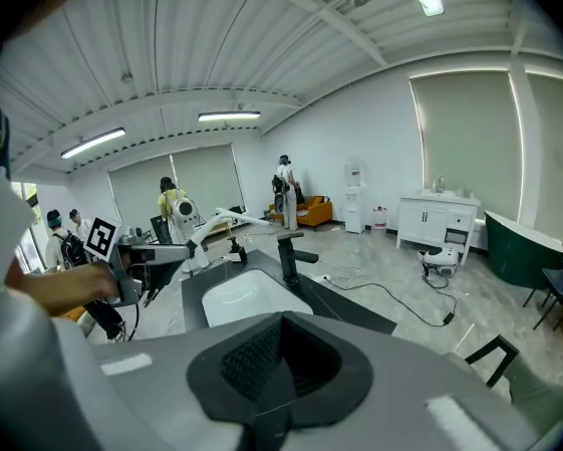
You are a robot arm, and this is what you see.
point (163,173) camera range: 3.40 meters.
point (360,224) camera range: 2.66 meters.
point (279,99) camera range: 2.59 meters.
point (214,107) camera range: 2.56 meters.
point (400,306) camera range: 1.04 meters.
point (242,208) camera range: 4.74 meters.
